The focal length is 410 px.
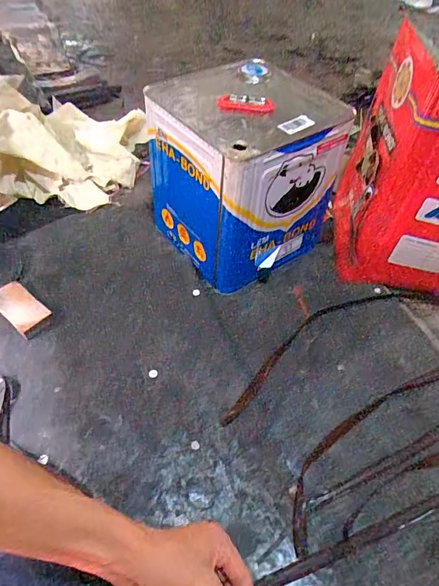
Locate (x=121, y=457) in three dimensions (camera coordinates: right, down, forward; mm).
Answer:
(-125, 210, 528)

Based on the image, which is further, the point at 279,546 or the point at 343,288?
the point at 343,288

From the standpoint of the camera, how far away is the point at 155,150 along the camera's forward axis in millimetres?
668

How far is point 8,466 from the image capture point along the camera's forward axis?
34.1cm

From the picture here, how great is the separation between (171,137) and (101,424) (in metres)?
0.419

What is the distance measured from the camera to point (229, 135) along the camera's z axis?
563 millimetres

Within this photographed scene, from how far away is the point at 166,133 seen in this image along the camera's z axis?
617mm

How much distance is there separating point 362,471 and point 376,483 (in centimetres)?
2.2

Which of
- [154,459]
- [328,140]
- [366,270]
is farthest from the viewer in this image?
[366,270]

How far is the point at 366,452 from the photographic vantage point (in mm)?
552

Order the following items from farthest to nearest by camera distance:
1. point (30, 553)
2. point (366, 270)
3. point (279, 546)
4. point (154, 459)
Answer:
point (366, 270)
point (154, 459)
point (279, 546)
point (30, 553)

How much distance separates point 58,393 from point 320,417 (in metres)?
0.372

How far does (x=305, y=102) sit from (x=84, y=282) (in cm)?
45.1

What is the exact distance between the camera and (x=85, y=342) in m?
0.638

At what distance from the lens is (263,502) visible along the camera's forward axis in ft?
1.675

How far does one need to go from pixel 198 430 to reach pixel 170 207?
37.3cm

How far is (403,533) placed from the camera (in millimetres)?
492

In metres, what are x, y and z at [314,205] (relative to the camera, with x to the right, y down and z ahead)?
(0.157, -0.144, 0.683)

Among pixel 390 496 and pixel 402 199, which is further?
pixel 402 199

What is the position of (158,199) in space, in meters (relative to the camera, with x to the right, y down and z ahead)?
(-0.109, -0.167, 0.736)

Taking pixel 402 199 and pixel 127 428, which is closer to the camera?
pixel 127 428

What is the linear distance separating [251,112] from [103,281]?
363mm

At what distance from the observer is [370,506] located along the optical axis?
0.511m
